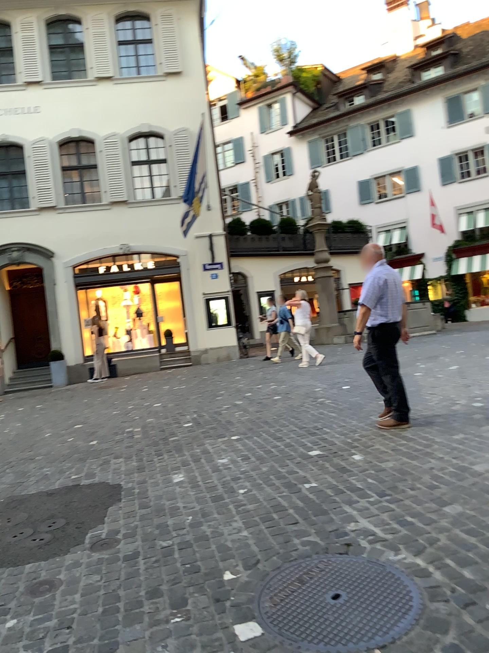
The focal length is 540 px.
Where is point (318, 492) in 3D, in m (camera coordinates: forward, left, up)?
(3.51, -0.49, -1.12)

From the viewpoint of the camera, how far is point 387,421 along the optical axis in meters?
4.73

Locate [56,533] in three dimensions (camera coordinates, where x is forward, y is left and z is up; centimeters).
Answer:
(336, 116, -133)

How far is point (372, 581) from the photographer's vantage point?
7.96 ft

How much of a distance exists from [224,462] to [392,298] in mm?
1988

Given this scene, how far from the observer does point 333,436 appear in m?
4.75

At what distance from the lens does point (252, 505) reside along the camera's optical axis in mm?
3416

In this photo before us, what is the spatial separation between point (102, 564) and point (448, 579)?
1.73 metres

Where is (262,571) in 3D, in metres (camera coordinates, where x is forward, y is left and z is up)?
(2.60, -0.09, -1.21)

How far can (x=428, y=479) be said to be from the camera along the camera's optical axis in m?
3.48

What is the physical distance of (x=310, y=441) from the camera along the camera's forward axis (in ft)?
15.4

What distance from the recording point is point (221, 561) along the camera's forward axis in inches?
108

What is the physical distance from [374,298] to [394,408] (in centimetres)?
97

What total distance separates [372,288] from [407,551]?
2469mm

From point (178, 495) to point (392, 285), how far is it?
2478mm

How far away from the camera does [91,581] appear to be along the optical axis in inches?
106

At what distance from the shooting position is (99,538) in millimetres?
3191
